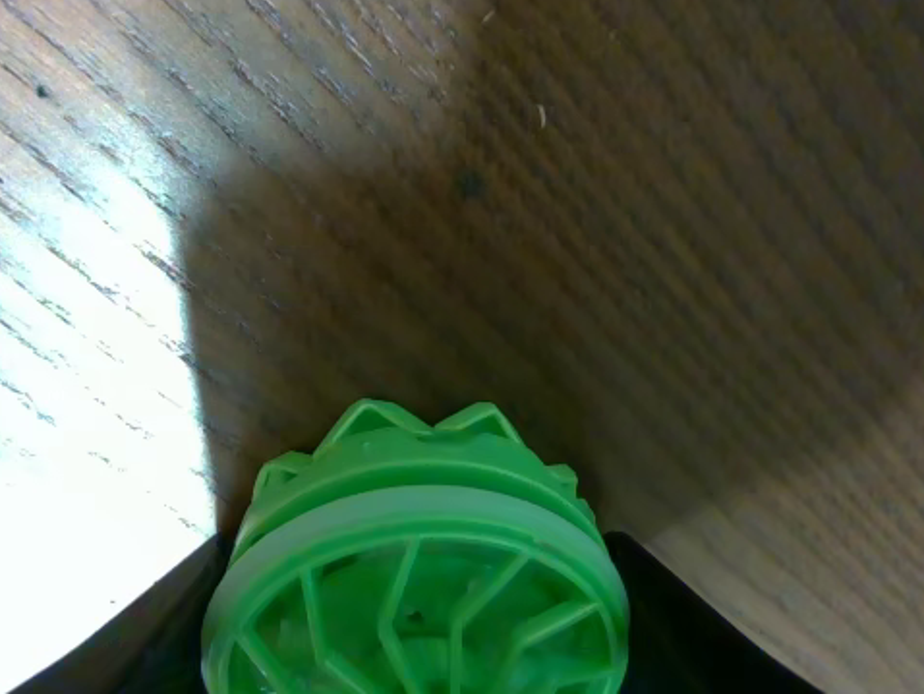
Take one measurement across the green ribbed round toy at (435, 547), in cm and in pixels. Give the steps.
True span ≈ 4.4 cm
Opposite edges: (234, 547), (604, 547)
Apparent span = 604 - 234 = 370 px
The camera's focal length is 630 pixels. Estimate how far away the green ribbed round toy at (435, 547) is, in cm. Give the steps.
Depth = focal length × true span / apparent span = 630 × 4.4 / 370 = 7.5 cm
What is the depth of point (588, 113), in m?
0.071
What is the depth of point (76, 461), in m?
0.087
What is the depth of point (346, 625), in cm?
7.1
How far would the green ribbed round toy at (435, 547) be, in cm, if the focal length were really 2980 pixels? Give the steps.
Depth = focal length × true span / apparent span = 2980 × 4.4 / 370 = 35.4 cm
